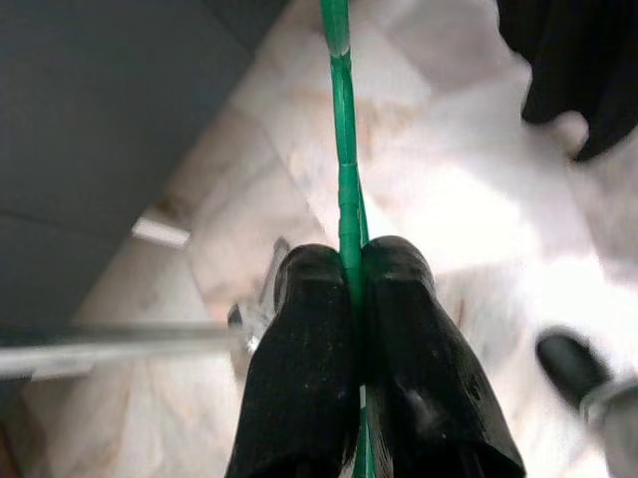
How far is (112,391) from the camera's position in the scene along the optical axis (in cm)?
92.7

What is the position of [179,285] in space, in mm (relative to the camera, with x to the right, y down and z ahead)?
(-317, 101, 896)

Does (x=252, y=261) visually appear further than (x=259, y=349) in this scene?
Yes

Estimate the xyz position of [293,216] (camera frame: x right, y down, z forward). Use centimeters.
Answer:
(-5.9, -4.6, 80.5)

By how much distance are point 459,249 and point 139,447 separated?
0.780m

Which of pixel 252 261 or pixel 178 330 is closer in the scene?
pixel 178 330

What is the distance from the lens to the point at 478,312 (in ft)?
2.054

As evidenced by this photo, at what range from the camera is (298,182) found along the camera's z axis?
0.814 metres

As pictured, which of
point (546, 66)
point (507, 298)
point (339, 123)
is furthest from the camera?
point (507, 298)

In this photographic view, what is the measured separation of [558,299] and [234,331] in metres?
0.461

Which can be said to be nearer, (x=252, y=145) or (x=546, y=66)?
(x=546, y=66)

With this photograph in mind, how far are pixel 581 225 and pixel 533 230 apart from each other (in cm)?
6.3

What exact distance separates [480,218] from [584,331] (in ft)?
0.704

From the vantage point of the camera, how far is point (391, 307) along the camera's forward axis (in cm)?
6.8

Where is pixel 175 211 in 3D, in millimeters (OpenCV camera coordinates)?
(-342, -66, 942)

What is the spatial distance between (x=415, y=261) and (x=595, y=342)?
602 mm

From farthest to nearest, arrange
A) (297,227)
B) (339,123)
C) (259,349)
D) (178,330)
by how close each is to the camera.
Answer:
(297,227) → (178,330) → (339,123) → (259,349)

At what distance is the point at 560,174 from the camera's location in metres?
0.615

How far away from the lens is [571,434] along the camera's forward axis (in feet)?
1.793

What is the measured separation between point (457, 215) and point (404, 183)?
0.110 meters

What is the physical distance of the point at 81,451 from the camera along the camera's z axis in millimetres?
934

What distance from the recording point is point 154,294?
923 millimetres

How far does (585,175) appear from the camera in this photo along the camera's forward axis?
1.970 feet
